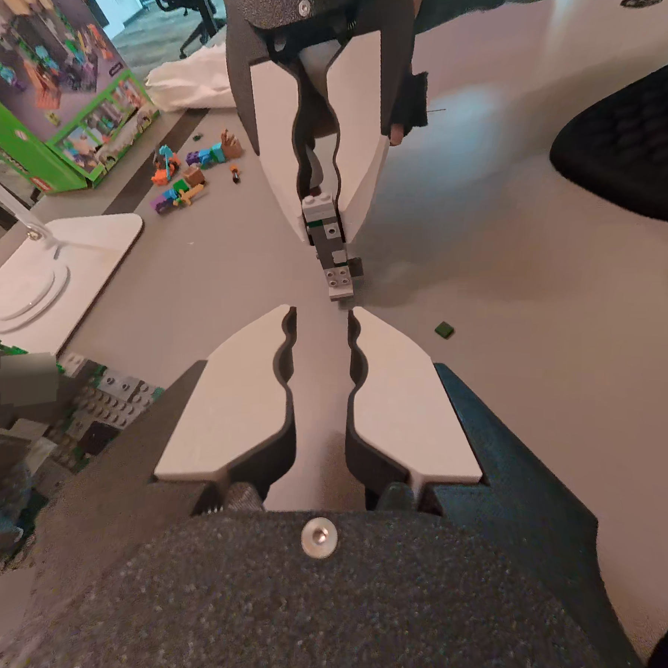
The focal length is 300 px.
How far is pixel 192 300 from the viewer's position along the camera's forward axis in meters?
0.242

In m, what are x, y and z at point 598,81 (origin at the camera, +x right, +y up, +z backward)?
(0.235, 0.225, -0.272)

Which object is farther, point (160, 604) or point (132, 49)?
point (132, 49)

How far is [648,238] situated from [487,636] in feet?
0.803

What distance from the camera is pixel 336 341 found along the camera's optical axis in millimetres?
196

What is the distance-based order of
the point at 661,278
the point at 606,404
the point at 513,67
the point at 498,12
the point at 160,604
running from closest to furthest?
the point at 160,604
the point at 606,404
the point at 661,278
the point at 513,67
the point at 498,12

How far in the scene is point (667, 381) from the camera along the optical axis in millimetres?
149

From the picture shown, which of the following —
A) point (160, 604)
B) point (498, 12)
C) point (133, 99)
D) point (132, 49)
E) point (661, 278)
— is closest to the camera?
point (160, 604)

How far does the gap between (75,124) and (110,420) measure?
390 mm

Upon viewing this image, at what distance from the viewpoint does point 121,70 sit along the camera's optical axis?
0.404m

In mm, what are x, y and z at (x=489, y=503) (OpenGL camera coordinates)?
(30, -33, -60)

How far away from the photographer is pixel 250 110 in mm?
159

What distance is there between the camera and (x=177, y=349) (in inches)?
8.64

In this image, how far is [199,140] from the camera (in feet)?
1.258

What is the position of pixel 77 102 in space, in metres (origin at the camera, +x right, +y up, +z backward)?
(-0.314, 0.284, -0.354)

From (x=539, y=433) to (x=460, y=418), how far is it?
101 mm

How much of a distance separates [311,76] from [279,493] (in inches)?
8.99

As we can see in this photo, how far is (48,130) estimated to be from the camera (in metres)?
0.329

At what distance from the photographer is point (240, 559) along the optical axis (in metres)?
0.046

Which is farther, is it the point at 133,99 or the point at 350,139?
the point at 133,99

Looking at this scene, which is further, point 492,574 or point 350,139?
point 350,139

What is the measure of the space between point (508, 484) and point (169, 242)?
322 millimetres

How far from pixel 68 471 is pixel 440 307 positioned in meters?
0.255
